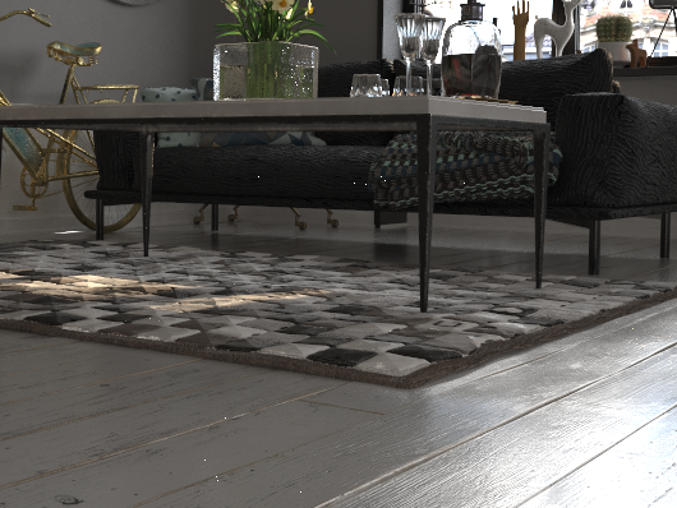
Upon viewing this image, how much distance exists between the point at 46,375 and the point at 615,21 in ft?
13.5

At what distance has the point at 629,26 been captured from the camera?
5.36 metres

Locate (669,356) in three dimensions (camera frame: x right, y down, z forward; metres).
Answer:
(0.62, 0.19, 2.19)

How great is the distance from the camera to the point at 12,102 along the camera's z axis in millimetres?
4981

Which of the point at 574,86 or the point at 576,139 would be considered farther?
the point at 574,86

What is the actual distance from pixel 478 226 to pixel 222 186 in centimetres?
200

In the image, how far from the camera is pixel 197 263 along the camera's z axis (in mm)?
3659

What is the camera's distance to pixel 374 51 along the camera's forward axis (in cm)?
593

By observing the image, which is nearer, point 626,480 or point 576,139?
point 626,480

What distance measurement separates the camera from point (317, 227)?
232 inches

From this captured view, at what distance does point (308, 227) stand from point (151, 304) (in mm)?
3296

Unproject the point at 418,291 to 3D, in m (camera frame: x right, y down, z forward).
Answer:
(0.21, 0.10, 3.03)

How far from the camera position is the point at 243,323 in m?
2.30

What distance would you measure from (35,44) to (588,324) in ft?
11.1

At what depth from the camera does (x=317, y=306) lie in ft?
8.58

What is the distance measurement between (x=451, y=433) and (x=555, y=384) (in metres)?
0.41

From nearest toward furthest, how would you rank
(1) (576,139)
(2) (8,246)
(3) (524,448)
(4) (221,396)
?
(3) (524,448), (4) (221,396), (1) (576,139), (2) (8,246)

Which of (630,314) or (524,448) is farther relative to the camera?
(630,314)

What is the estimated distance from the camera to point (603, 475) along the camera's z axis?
4.46 feet

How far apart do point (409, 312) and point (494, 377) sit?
0.65m

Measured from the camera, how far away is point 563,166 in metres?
3.76

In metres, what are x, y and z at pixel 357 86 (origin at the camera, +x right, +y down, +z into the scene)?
(0.05, -0.45, 3.02)

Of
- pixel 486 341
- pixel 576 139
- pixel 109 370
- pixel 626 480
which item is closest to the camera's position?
pixel 626 480
